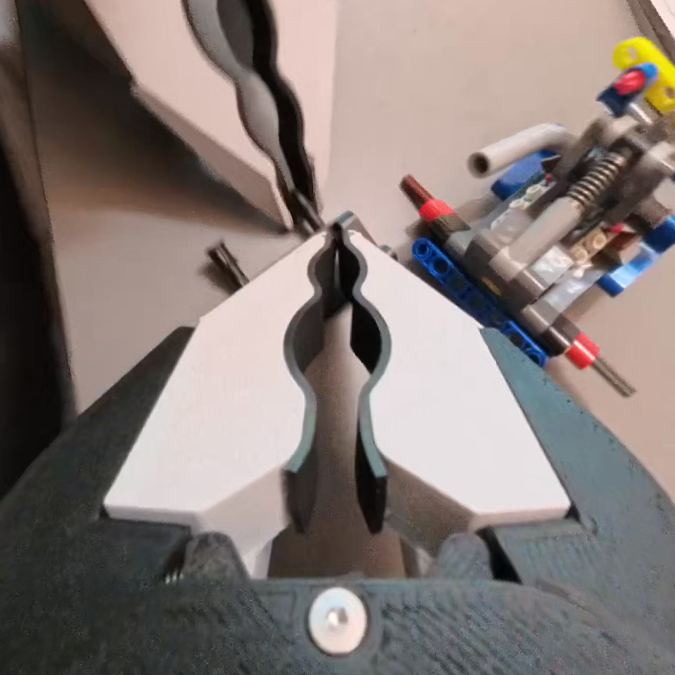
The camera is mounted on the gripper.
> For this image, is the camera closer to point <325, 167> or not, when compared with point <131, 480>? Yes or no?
No
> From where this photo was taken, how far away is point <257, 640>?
It's 52 millimetres away.
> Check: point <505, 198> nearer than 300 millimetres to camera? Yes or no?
Yes
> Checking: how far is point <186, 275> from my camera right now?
Its depth is about 159 millimetres.
